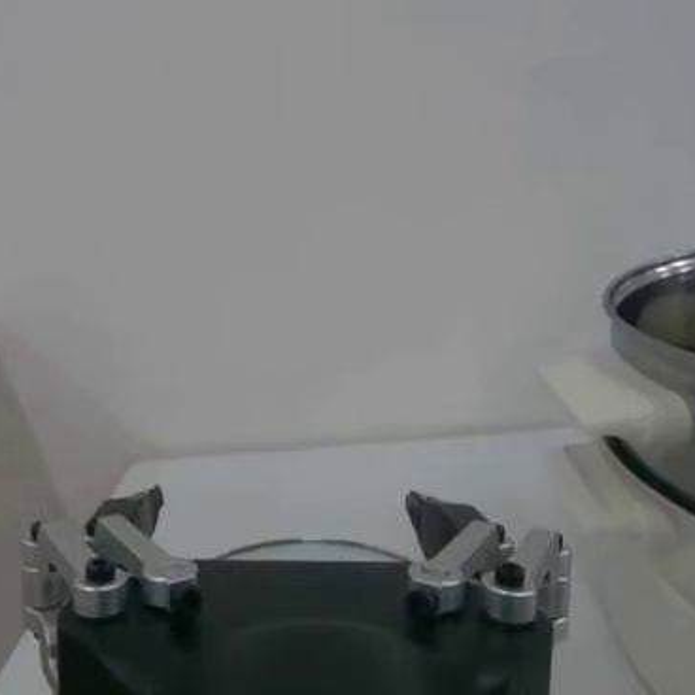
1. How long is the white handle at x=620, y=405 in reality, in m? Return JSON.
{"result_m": 0.074}
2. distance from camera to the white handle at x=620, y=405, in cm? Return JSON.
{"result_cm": 28.3}
